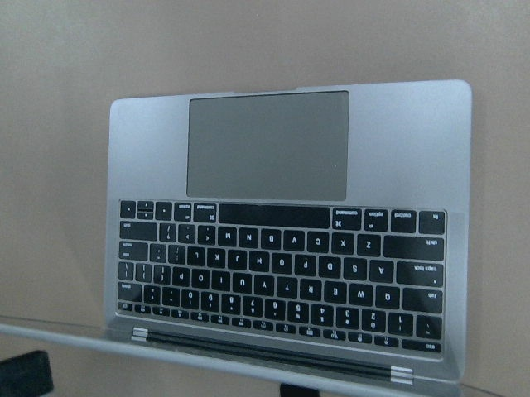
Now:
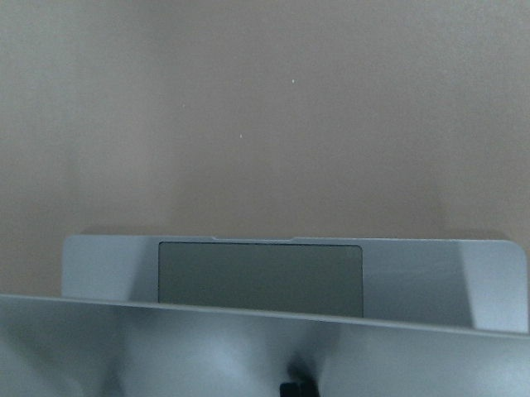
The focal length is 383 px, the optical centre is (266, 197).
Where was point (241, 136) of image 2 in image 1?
[258, 13]
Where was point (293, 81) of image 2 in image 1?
out of view
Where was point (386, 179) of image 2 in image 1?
[370, 41]
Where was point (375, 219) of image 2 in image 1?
[361, 73]
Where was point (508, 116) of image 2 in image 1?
out of view
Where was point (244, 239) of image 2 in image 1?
[258, 92]
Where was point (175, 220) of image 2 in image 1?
[203, 84]
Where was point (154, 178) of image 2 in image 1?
[186, 51]
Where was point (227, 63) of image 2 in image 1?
out of view
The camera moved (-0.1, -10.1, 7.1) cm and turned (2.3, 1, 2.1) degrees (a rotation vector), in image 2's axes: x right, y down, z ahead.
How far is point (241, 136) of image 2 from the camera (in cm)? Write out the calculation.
Same point in image 1: (258, 13)
Lens distortion: small
Without the rotation = (258, 13) rotated by (-2.3, -1, -2.1) degrees = (245, 32)
Disparity in y = 32 - 136 = -104 px
Pixels from centre = 32 - 197 = -165 px
Depth = (focal length * move down - pixels from centre * move ahead) / disparity = (383 * (-10.1) - (-165) * 7.1) / (-104) = (-3868.3 - (-1171.5)) / (-104) = -2696.8 / (-104) = 25.9 cm
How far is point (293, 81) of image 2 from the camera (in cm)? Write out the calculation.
Same point in image 1: out of view, so can't triangulate
Depth ~ 25.2 cm
